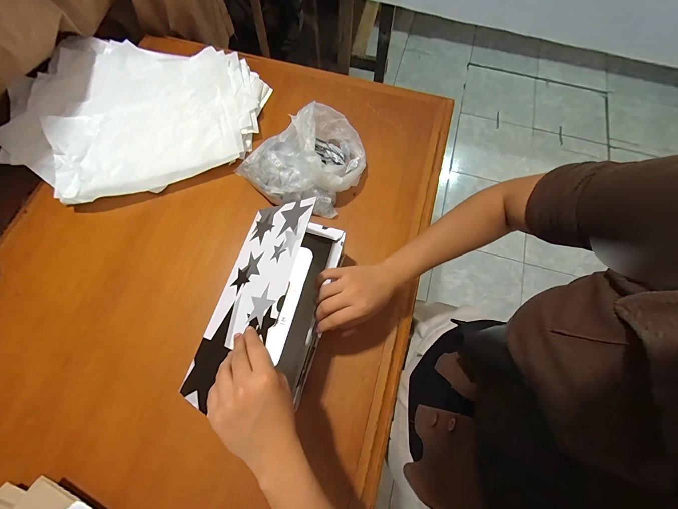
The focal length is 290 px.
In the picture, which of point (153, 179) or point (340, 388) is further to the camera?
point (153, 179)

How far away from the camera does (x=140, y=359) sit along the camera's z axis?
1.625 ft

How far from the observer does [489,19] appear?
860 millimetres

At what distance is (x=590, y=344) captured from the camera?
19.4 centimetres

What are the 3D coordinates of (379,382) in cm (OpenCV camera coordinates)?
(6.8, 21.4, 49.5)

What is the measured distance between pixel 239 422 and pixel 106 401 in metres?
0.345

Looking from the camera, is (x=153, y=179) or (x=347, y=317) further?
(x=153, y=179)

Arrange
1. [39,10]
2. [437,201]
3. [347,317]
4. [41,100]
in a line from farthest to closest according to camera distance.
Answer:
[437,201]
[41,100]
[39,10]
[347,317]

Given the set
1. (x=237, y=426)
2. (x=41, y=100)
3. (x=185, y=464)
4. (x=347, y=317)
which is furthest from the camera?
(x=41, y=100)

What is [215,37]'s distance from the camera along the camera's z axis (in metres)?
0.804

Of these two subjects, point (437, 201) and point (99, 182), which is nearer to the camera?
point (99, 182)

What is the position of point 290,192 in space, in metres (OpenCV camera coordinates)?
(-0.088, -0.112, 0.535)

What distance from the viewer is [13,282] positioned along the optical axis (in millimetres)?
528

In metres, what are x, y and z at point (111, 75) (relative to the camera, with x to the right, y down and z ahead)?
(-0.492, -0.386, 0.637)

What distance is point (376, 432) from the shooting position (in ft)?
1.538

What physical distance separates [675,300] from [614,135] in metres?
1.861

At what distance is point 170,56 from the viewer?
26.75 inches

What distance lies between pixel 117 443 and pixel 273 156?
1.712 feet

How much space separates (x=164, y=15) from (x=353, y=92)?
19.26 inches

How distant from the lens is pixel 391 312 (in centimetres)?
52.7

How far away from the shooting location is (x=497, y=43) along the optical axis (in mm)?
1645

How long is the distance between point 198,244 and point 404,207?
1.350 ft

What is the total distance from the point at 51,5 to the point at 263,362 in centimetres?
75.9
